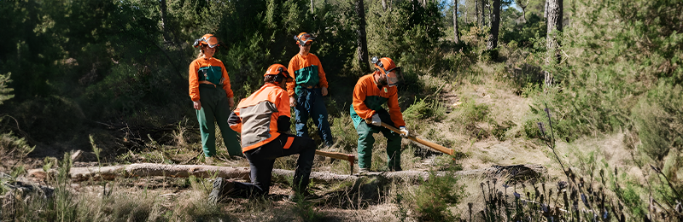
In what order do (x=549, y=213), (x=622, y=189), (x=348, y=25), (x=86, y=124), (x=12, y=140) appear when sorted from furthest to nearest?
1. (x=348, y=25)
2. (x=86, y=124)
3. (x=12, y=140)
4. (x=622, y=189)
5. (x=549, y=213)

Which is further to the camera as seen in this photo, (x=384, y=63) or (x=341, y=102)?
(x=341, y=102)

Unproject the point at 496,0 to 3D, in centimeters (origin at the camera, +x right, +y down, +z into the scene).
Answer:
(639, -456, 1661)

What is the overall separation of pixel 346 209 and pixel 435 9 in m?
8.13

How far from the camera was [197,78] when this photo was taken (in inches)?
203

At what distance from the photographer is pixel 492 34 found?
15.1 m

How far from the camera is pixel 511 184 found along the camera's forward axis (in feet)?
14.0

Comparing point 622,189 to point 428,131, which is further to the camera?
point 428,131

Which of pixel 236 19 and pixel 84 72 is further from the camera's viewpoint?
pixel 84 72

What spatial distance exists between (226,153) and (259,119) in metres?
2.16

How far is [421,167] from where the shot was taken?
534cm

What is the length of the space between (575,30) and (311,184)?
13.7 feet

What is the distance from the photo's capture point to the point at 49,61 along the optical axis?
7.45 meters

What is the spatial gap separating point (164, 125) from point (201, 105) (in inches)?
74.4

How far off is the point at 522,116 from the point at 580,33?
1.62m

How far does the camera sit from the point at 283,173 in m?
4.54

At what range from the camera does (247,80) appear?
7.70 metres

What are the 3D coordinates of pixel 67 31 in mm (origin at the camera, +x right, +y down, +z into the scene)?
(-5715, -1667, 8406)

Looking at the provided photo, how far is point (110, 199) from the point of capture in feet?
11.1

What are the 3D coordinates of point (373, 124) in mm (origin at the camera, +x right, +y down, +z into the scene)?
(375, 155, 4711)

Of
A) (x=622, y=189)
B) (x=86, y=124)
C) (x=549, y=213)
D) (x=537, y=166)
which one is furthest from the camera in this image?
(x=86, y=124)

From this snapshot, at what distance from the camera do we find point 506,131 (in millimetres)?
6531

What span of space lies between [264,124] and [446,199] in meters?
1.77
